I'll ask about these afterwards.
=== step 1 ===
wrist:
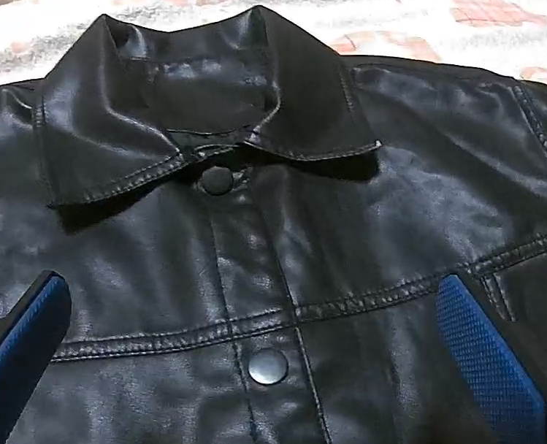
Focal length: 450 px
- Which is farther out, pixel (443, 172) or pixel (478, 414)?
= pixel (443, 172)
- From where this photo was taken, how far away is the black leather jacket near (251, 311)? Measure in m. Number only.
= 0.200
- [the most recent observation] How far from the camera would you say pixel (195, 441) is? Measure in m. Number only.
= 0.165
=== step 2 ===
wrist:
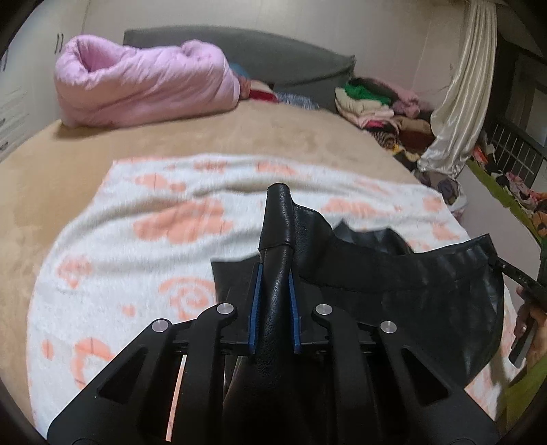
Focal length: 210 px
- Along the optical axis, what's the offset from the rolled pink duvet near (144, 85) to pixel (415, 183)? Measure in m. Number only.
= 0.229
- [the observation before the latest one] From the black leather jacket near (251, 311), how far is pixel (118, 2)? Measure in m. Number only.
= 0.289
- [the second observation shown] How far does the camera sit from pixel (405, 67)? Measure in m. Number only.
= 1.618
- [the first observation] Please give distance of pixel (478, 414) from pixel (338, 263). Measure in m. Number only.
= 0.103
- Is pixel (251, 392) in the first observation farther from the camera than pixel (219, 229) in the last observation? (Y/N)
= N
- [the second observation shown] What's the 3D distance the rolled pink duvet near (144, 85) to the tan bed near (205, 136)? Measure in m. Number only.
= 0.312
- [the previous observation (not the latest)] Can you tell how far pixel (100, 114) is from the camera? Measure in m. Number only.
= 0.232
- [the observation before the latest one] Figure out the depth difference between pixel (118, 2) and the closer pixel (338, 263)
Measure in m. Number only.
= 0.114
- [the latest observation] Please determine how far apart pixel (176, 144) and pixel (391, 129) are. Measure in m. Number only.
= 1.564
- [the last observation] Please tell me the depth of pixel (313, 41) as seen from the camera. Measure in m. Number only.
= 1.450
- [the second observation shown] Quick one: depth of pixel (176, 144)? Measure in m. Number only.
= 0.514
